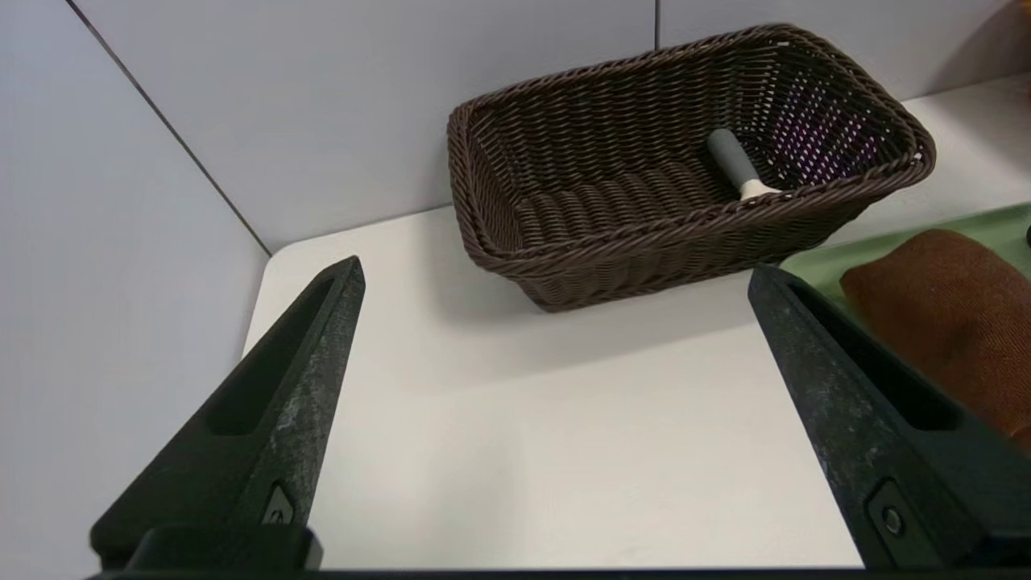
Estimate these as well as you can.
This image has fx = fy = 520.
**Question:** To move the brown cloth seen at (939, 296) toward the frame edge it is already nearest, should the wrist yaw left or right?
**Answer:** Left

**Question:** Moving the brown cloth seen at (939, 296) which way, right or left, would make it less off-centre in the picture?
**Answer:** Left

